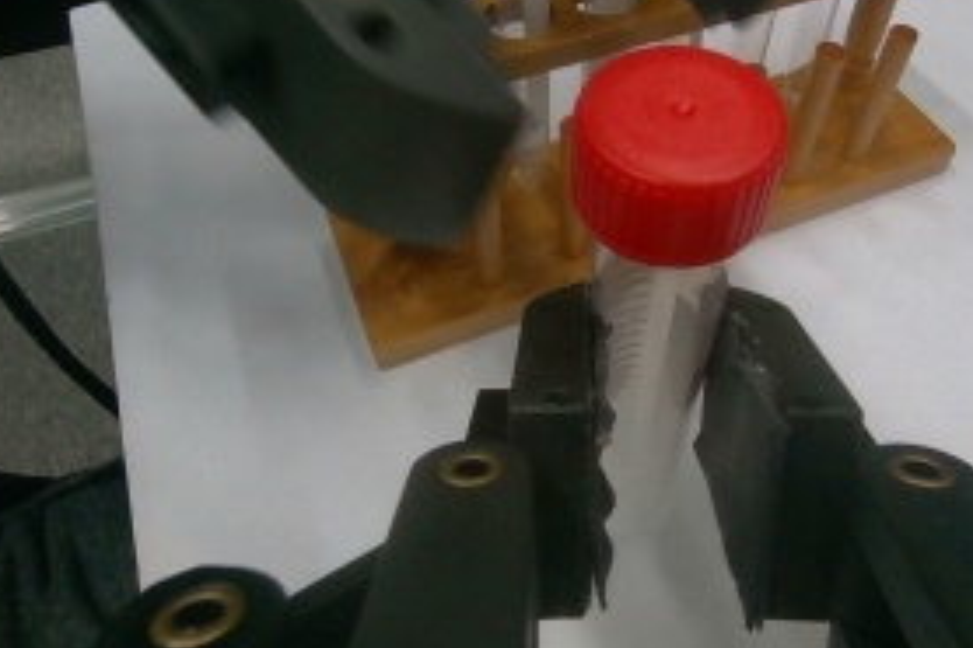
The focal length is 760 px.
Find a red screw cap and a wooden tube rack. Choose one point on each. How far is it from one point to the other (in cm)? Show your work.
Red screw cap: pixel (673, 155), depth: about 5.5 cm
Wooden tube rack: pixel (841, 169), depth: about 29.2 cm
Difference in the image plane: about 10.4 cm
Depth difference = 29.2 - 5.5 = 23.7 cm
Total distance = sqrt(difference in the image plane^2 + depth difference^2) = sqrt(10.4^2 + 23.7^2) = 25.9 cm
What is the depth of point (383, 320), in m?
0.249
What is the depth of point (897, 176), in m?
0.297
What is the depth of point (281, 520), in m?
0.224
